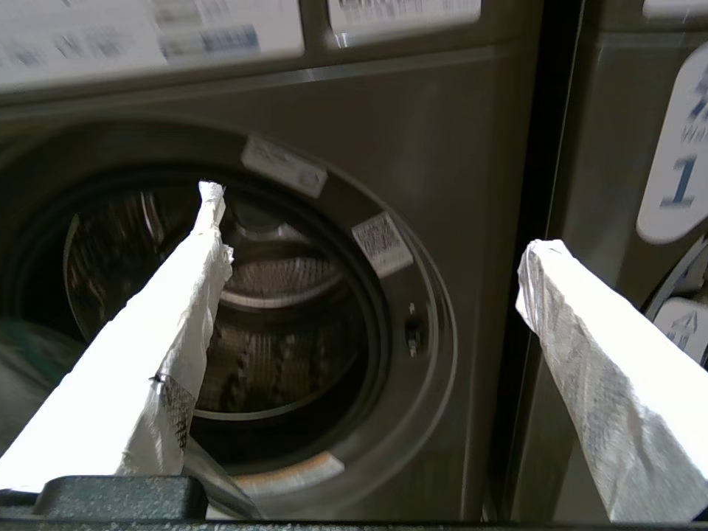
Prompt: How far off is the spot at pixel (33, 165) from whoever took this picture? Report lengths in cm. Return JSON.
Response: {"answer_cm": 38.2}

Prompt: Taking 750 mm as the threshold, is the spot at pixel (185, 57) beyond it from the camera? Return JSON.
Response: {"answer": false}

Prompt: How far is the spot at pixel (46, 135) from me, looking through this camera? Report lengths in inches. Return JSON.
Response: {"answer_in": 14.0}

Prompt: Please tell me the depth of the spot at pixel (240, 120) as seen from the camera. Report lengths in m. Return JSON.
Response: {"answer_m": 0.344}

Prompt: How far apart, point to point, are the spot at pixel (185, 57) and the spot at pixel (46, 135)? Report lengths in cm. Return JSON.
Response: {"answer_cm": 13.6}

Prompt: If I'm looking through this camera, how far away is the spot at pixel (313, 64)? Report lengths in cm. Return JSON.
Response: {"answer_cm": 32.5}

